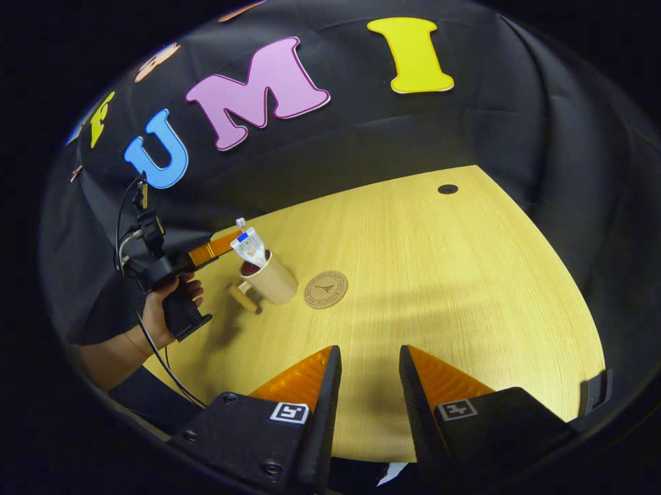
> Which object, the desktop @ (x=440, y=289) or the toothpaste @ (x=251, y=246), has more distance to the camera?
The toothpaste
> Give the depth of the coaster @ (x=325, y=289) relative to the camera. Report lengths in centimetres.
41.5 centimetres
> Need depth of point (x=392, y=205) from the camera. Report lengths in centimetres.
54.8 centimetres
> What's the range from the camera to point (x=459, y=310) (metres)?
0.259 metres
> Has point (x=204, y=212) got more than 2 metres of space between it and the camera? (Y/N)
N
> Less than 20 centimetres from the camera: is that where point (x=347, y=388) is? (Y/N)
N
